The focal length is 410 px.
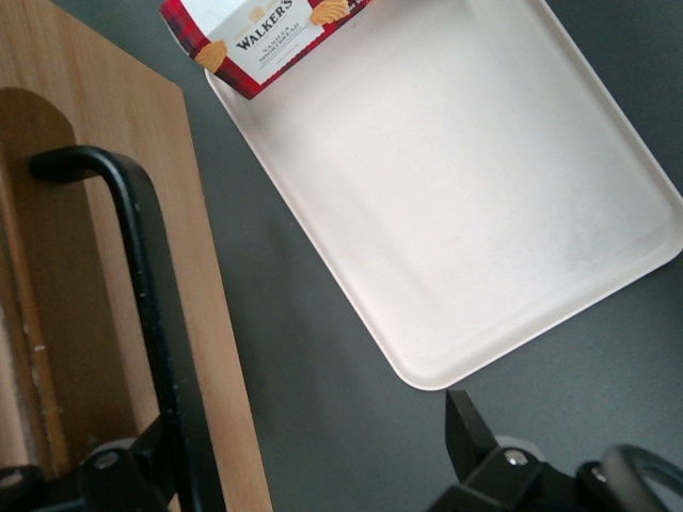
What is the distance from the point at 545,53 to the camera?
1.100ft

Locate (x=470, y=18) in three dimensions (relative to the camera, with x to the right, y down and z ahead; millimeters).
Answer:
(104, -201, 344)

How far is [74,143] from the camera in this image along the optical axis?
141mm

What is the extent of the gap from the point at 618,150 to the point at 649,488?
1.052 ft

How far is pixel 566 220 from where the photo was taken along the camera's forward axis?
0.341 meters

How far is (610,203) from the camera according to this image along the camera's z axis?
13.13 inches

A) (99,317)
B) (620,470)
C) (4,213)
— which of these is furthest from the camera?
(99,317)

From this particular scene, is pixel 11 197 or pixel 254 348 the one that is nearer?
pixel 11 197

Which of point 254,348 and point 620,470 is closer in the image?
point 620,470

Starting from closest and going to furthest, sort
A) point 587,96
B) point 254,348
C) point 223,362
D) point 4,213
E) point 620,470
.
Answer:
point 620,470 → point 4,213 → point 223,362 → point 587,96 → point 254,348

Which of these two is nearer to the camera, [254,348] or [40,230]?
[40,230]

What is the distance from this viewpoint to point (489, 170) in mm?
349

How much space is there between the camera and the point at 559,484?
0.093 m

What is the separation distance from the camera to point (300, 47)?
35.7 cm

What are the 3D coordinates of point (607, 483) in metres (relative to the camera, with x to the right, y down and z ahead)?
(0.055, 0.048, 0.085)

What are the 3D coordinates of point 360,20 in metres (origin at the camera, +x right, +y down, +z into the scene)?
(0.012, -0.208, 0.361)

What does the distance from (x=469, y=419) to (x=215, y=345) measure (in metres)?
0.124

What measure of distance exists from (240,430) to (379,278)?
0.670ft

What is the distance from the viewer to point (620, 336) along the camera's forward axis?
1.116ft

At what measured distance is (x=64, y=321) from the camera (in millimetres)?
120

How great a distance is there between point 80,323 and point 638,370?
396mm

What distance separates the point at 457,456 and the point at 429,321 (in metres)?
0.248

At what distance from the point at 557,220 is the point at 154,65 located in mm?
404
